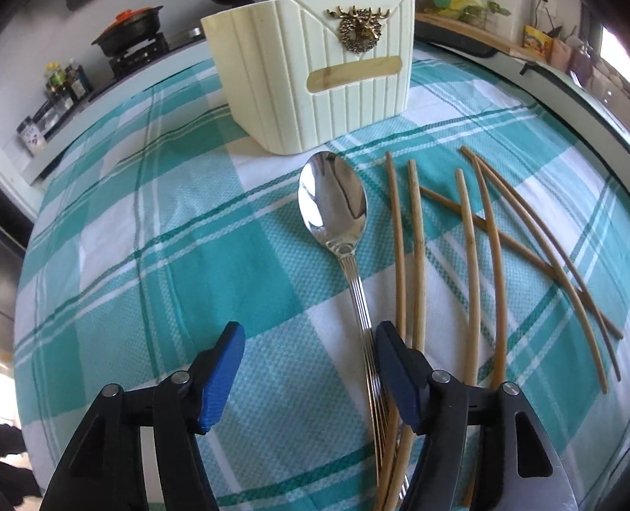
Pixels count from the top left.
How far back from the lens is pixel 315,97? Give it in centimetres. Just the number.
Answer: 15.8
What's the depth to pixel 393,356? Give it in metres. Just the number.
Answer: 0.090
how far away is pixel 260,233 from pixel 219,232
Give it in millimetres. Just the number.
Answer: 29
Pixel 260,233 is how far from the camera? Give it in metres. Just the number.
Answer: 0.156
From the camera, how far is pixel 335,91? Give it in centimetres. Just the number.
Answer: 16.1
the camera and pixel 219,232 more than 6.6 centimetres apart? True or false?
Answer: true
